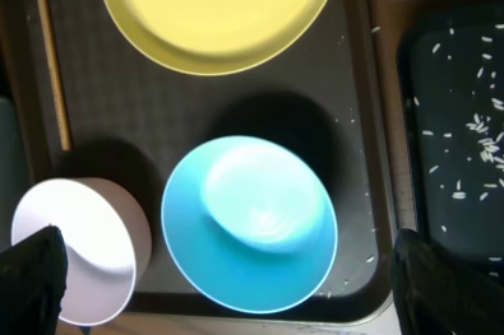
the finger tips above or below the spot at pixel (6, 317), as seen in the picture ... above
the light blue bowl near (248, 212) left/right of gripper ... right
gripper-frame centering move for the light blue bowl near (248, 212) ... 0.018 meters right and 0.129 meters down
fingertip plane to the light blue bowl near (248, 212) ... 0.184 meters
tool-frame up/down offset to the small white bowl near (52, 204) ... 0.141 meters down
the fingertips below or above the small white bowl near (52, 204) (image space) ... below
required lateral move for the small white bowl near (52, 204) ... left
